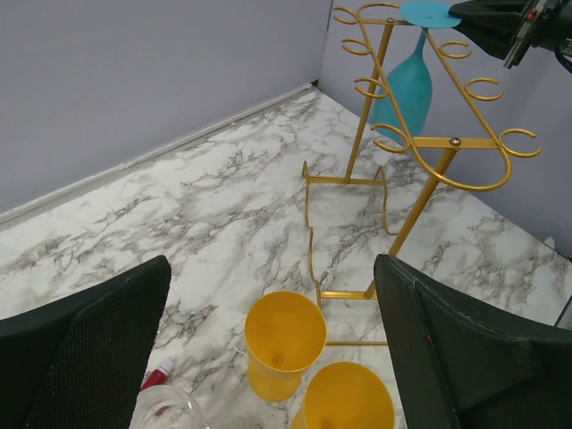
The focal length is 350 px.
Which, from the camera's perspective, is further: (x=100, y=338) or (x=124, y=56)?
(x=124, y=56)

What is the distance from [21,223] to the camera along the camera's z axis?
0.577 metres

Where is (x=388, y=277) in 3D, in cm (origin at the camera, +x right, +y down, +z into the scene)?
(3.7, 2.2, 13.1)

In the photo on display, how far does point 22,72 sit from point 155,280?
528 mm

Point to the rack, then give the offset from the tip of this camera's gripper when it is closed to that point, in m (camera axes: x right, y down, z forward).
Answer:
(420, 143), offset (0.116, -0.081, 0.140)

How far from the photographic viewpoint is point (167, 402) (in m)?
0.308

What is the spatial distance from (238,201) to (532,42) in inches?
19.19

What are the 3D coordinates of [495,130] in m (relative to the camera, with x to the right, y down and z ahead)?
(0.406, -0.175, 0.683)

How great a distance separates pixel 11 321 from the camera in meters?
0.081

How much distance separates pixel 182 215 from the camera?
0.623m

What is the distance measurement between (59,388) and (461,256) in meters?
0.669

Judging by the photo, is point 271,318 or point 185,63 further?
point 185,63

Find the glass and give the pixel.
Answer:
(407, 85)

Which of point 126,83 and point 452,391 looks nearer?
point 452,391

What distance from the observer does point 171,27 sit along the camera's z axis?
23.15 inches

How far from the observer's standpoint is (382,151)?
31.20 inches

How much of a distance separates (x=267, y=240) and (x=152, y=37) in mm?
391

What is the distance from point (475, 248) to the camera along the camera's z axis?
652 millimetres

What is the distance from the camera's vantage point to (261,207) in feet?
2.144
